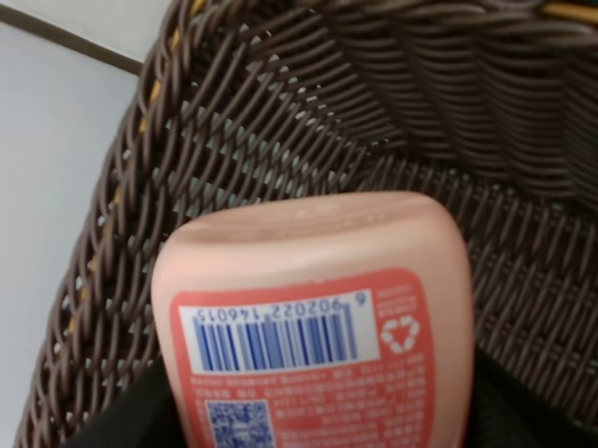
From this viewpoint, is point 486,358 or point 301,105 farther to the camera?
point 301,105

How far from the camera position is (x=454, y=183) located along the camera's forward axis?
8.67 inches

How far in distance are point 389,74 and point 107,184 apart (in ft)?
0.31

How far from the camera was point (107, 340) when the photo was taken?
7.85 inches

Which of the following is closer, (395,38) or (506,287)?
(395,38)

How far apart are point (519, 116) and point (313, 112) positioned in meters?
0.08

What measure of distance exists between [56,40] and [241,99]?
7.0 cm

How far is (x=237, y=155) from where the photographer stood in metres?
0.20

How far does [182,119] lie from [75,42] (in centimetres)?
5.7

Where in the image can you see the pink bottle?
(307, 307)

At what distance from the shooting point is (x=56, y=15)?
196mm

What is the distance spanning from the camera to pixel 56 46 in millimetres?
203

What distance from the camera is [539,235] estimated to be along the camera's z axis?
8.05 inches

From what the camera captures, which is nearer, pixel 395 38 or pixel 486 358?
pixel 486 358

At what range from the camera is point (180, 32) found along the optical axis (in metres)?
0.17

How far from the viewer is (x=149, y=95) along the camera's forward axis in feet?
0.59

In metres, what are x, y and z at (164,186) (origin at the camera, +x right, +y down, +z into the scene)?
(-0.046, -0.014, 0.189)

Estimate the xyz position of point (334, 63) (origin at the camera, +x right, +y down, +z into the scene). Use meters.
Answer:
(0.010, -0.053, 0.185)
